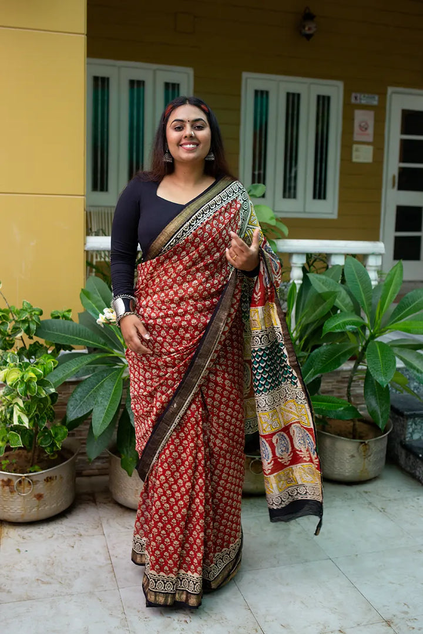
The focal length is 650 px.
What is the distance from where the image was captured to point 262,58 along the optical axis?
5.87 m

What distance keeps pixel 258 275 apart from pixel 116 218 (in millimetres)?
511

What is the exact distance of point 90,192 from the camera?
5609mm

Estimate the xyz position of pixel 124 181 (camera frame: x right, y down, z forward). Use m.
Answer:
(-0.76, -1.19, 5.71)

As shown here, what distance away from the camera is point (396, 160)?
6.56 m

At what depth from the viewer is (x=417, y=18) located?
20.7 ft

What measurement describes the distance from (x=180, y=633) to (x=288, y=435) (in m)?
0.71

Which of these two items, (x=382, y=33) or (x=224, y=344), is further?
(x=382, y=33)

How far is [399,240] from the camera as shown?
6.79 metres

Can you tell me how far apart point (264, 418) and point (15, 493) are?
3.78ft

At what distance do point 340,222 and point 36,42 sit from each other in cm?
411

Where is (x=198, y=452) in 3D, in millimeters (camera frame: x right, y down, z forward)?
(-41, 442, 2119)

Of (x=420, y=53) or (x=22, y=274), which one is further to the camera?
(x=420, y=53)

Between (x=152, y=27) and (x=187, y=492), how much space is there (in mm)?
4589

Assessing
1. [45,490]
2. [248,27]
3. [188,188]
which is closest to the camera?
[188,188]

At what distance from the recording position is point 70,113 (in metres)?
2.94

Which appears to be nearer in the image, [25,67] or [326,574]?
[326,574]

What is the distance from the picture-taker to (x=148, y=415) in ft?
7.11

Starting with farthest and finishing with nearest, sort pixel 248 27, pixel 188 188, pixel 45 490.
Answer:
pixel 248 27 → pixel 45 490 → pixel 188 188

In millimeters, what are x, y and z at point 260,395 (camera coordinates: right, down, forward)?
(166, 265, 2199)

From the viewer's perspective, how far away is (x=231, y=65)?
5.79 m

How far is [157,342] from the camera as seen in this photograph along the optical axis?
213 cm

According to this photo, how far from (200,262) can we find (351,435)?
5.34 ft
